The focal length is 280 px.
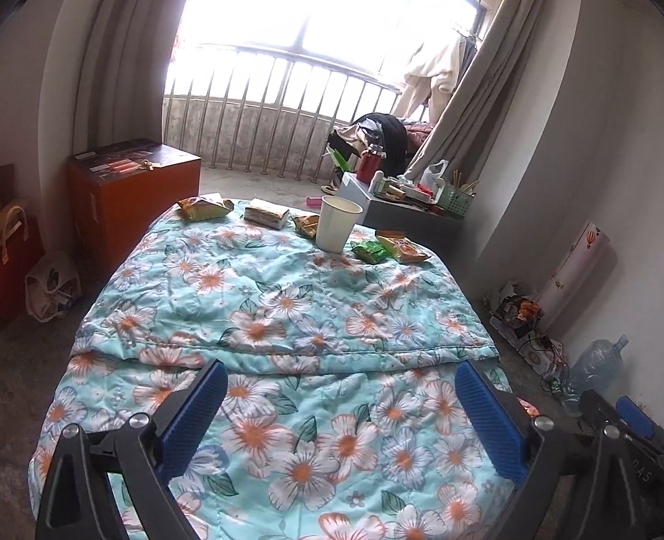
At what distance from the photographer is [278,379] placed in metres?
0.276

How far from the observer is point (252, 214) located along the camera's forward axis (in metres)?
0.500

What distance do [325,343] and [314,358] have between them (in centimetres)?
2.4

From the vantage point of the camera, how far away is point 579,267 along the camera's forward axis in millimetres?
1057

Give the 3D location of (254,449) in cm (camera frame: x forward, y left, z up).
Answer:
(20.2, 6.9, -15.4)

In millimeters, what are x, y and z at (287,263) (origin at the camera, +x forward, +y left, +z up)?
(421, 67, 10)

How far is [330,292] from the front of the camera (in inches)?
15.98

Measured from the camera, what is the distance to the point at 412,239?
129.5cm

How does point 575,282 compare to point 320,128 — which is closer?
point 575,282

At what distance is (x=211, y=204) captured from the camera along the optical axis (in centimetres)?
46.9

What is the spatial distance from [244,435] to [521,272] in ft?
5.950

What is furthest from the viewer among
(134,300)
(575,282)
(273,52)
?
(273,52)

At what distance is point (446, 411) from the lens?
0.291 m

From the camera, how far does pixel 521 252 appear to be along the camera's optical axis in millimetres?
1387

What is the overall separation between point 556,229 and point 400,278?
1581 millimetres

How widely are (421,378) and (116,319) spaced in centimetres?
37.9

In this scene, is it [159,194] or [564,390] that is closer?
[159,194]

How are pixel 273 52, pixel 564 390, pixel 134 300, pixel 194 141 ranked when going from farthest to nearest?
pixel 194 141
pixel 273 52
pixel 564 390
pixel 134 300

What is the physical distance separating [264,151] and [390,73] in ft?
4.284

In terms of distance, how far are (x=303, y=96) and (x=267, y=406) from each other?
7.373 feet

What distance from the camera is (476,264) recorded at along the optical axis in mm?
1378

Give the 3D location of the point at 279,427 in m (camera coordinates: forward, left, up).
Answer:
(0.231, 0.050, -0.146)

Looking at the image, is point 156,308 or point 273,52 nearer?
point 156,308
